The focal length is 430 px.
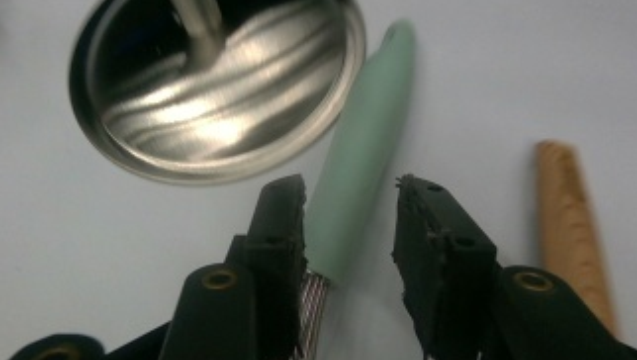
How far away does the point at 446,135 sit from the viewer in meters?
0.190

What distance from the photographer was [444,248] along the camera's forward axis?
75mm

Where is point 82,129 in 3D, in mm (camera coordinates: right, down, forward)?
(-112, -24, 200)

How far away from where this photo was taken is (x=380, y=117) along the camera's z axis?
0.179 metres

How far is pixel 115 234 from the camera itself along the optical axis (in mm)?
181

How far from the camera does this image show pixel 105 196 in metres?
0.188

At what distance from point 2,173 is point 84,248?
60 millimetres

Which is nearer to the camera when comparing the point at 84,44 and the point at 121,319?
the point at 121,319

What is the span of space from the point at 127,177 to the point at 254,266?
139 millimetres

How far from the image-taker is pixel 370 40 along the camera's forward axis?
0.212 m

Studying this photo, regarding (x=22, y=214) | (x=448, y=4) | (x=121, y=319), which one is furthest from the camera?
(x=448, y=4)

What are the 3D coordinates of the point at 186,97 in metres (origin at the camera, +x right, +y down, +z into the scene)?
(-0.061, -0.038, 0.199)

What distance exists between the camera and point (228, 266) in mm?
73

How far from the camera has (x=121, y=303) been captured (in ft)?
0.554

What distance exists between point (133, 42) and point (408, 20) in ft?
0.448

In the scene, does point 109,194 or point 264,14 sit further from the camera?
point 264,14

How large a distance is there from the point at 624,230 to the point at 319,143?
0.413ft

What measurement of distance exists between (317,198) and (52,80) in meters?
0.155

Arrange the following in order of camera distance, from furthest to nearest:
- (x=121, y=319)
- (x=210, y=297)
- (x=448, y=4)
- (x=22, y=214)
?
(x=448, y=4) → (x=22, y=214) → (x=121, y=319) → (x=210, y=297)

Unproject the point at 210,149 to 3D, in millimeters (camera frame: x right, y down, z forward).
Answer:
(-48, -14, 191)

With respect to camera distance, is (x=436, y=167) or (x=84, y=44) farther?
(x=84, y=44)

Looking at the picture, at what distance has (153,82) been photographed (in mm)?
204

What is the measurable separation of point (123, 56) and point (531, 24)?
198mm
